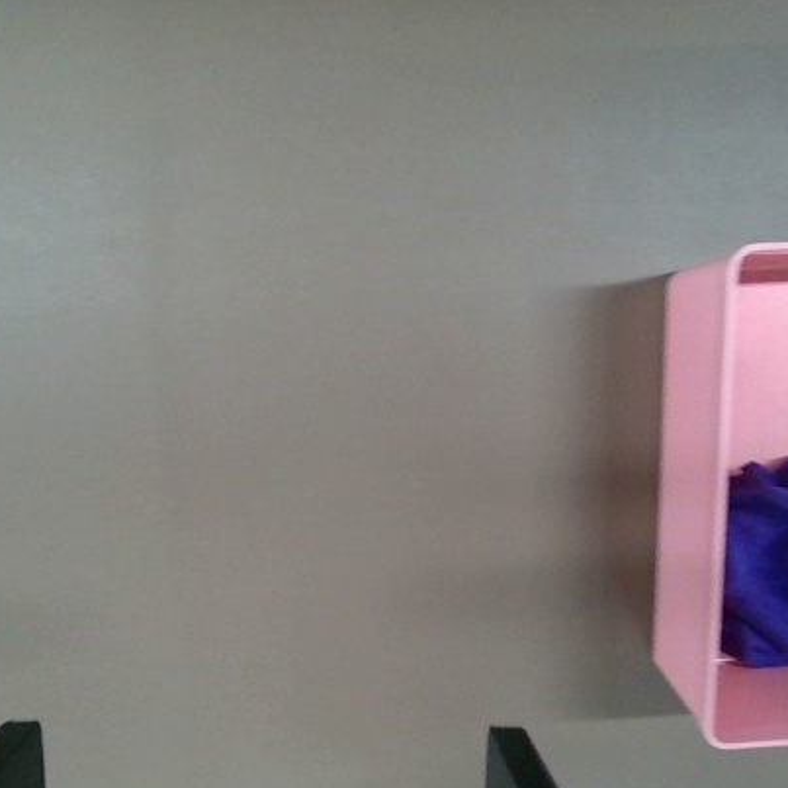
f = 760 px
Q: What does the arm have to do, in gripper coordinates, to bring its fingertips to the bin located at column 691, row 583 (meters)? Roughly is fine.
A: right: 0.26 meters; down: 0.06 meters; forward: 0.34 meters
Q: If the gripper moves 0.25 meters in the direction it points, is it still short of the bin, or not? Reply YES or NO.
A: YES
